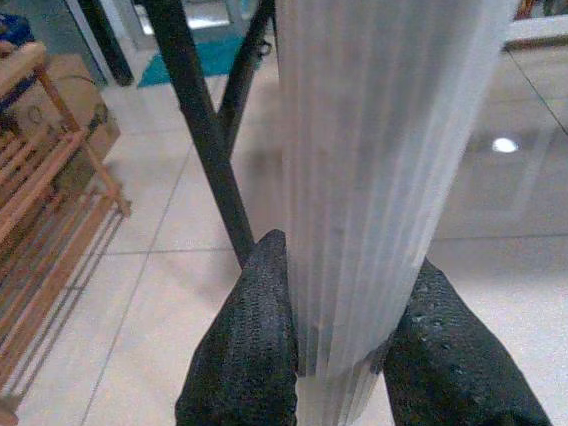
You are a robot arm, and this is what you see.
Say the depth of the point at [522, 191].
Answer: 965 millimeters
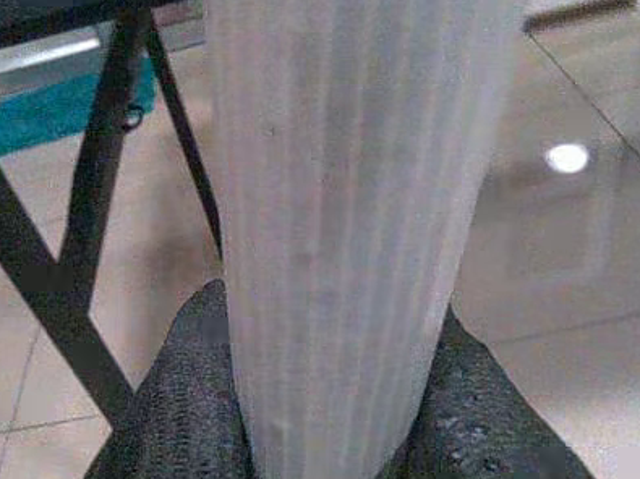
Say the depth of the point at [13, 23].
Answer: 340 millimeters
